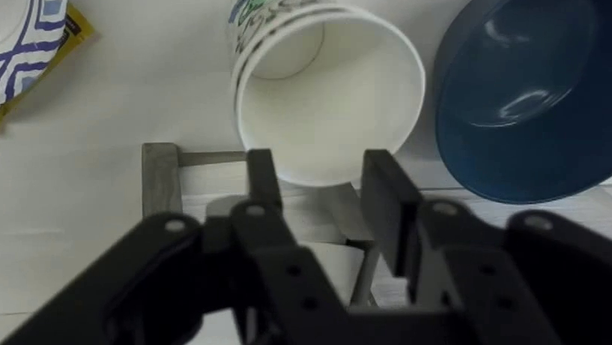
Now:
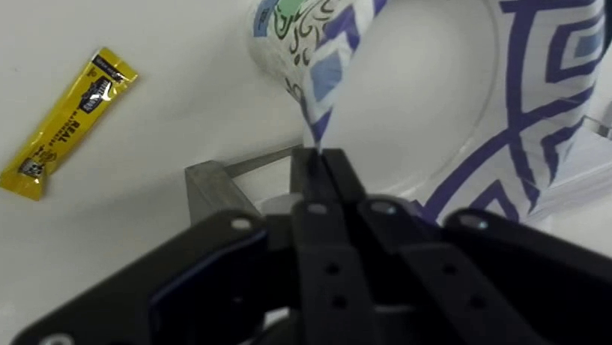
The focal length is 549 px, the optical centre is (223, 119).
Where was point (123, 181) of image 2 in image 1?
[75, 138]
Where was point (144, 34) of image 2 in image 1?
out of view
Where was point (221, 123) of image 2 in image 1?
[186, 107]
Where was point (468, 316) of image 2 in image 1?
on the gripper
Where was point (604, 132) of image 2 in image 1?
out of view
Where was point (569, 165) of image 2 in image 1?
hidden
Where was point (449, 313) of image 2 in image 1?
on the gripper
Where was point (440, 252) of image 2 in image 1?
on the gripper
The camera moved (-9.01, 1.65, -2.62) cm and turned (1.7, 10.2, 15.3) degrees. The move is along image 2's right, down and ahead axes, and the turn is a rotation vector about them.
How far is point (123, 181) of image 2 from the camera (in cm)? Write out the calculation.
Same point in image 1: (75, 138)
Lens distortion: small
Corrected for the turn = (75, 138) rotated by (-1.7, -10.2, -15.3) degrees = (-22, 211)
Disparity in x = -22 − 123 = -145 px
Pixels from centre = -22 − 223 = -245 px
Depth = (focal length × move right − pixels from centre × move ahead) / disparity = (549 × (-9.01) − (-245) × (-2.62)) / (-145) = (-4946.49 − 641.9) / (-145) = -5588.39 / (-145) = 38.5 cm
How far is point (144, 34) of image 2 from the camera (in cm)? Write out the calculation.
Same point in image 1: out of view, so can't triangulate
Estimated depth ≈ 34.5 cm
